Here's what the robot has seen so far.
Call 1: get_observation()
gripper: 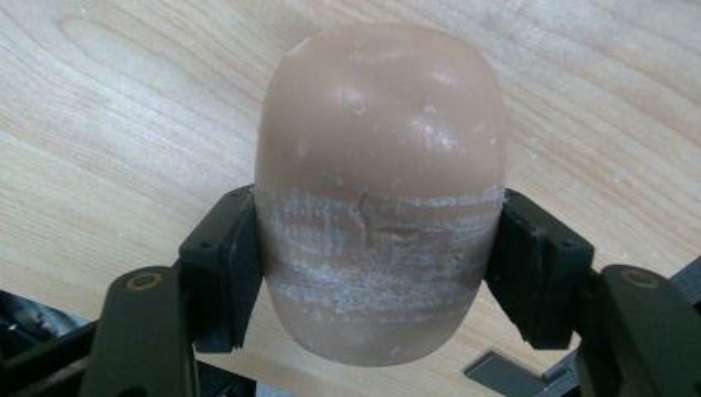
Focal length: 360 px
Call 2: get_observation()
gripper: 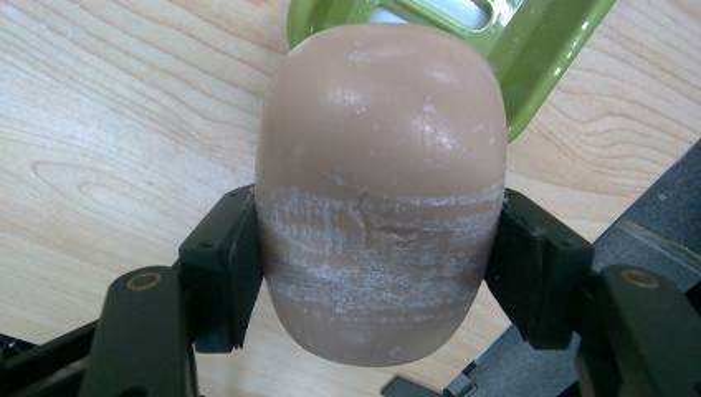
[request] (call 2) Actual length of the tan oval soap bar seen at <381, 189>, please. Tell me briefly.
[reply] Roughly 0.076 m.
